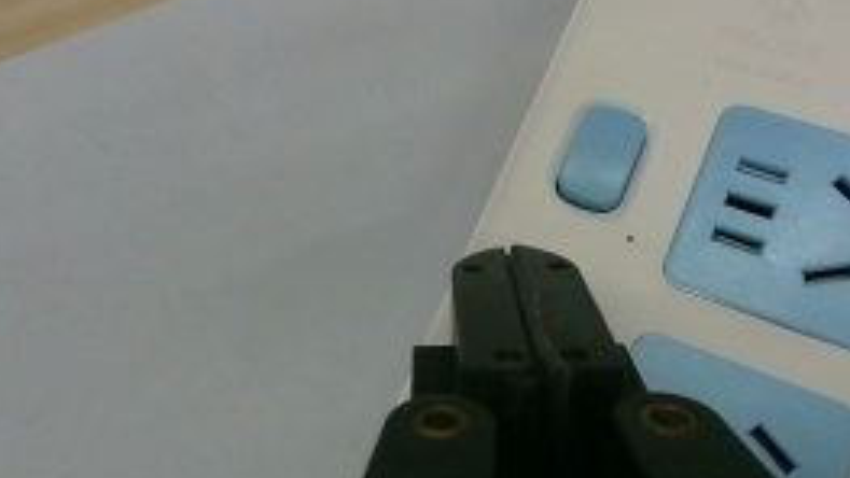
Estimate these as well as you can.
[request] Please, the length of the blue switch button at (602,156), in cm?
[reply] 1.8
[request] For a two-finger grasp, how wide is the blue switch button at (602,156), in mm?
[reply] 11
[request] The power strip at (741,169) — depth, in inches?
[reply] 4.5
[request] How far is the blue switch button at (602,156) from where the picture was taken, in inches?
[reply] 4.6
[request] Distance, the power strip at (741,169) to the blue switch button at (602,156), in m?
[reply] 0.022
